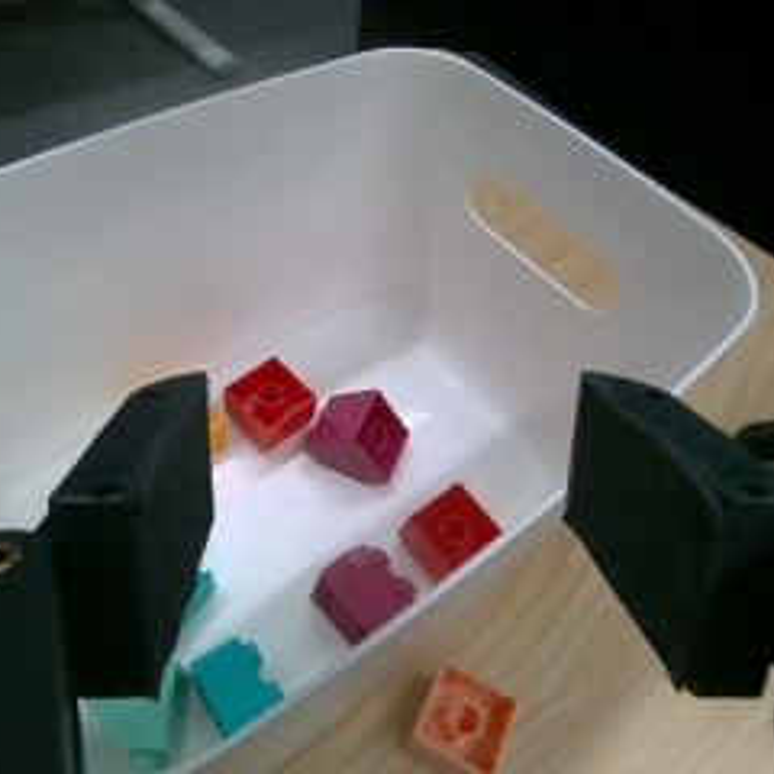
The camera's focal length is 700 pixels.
The magenta brick at (x=359, y=436) is approximately 39 millimetres in width.
Of the two, the magenta brick at (x=359, y=436) and the small turquoise brick at (x=240, y=694), the farther is the magenta brick.
